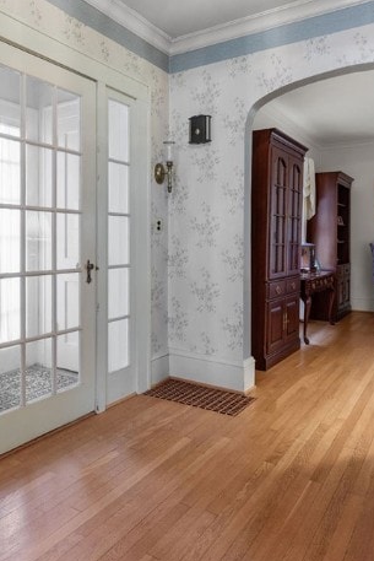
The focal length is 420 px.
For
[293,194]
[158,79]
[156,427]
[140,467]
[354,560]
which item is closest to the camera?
[354,560]

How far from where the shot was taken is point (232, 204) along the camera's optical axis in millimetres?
3092

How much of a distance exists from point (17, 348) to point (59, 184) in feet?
3.11

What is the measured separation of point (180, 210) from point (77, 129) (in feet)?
3.60

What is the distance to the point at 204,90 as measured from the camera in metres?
3.11

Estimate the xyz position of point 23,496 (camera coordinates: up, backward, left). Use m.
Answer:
(-0.93, -1.96, 0.72)

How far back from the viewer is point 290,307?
421 centimetres

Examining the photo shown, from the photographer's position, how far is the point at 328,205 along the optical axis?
5846 millimetres

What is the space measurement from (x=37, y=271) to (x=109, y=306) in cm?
69

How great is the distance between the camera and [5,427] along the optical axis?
2266mm

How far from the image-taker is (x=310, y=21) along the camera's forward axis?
2620 mm

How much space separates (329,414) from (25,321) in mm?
1993

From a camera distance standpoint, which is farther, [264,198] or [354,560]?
[264,198]

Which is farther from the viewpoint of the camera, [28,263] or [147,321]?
[147,321]

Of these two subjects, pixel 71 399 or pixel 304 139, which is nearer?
pixel 71 399

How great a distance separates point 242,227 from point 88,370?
1441 millimetres

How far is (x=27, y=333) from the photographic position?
2344 millimetres

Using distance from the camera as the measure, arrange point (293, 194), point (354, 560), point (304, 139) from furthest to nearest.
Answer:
point (304, 139) → point (293, 194) → point (354, 560)

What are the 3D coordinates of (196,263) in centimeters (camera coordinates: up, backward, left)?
(15, -329, -8)

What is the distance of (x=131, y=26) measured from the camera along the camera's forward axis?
278 centimetres

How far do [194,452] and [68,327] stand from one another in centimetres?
101

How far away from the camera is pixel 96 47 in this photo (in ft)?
8.32

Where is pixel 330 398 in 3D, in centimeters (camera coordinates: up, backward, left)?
(-82, -312, -103)
